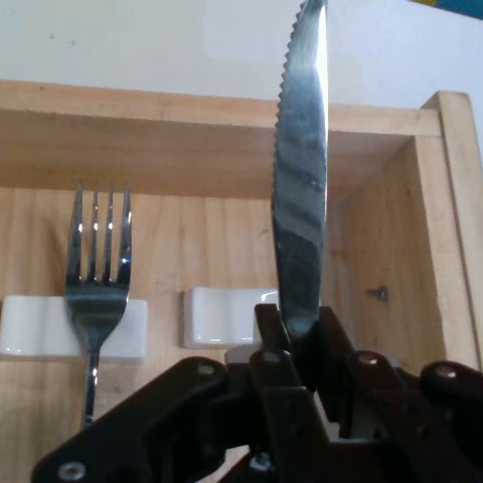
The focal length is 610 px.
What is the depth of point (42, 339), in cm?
31.8
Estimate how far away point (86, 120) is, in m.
0.29
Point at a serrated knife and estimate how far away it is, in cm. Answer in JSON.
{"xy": [303, 192], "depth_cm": 16.2}
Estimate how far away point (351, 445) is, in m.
0.11
